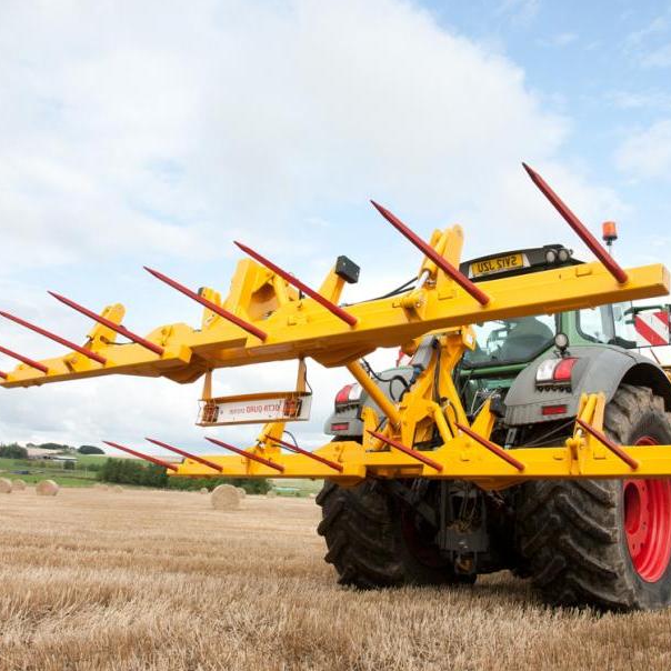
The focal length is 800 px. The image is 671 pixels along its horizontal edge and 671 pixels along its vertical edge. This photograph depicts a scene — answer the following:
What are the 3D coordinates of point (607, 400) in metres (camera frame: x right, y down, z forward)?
(1.48, 0.35, 4.34)

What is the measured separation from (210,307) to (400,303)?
2.70 ft

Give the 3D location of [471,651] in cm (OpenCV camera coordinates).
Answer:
(55, 128, 323)

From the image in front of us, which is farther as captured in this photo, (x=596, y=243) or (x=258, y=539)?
(x=258, y=539)

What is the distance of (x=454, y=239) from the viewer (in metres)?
4.33

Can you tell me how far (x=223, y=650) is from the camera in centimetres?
298

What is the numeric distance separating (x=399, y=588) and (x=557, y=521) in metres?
1.36

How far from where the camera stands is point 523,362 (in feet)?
17.3

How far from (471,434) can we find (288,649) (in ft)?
4.36

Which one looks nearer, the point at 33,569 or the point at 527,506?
the point at 527,506

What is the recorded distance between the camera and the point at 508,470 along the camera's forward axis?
392 centimetres

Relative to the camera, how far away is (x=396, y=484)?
16.5 ft

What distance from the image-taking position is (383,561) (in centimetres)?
510

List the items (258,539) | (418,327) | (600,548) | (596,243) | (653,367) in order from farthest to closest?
(258,539), (653,367), (600,548), (418,327), (596,243)

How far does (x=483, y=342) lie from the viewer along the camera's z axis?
5.57 meters

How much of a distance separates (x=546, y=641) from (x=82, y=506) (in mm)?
16085

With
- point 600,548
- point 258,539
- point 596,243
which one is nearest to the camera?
point 596,243

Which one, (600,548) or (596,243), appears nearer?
(596,243)

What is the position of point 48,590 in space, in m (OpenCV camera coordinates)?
(-1.37, 1.22, 3.87)

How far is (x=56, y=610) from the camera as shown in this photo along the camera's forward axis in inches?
143

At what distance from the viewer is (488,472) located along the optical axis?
3.94 metres

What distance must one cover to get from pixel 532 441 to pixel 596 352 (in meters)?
0.63

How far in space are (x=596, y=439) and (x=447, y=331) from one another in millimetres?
1219
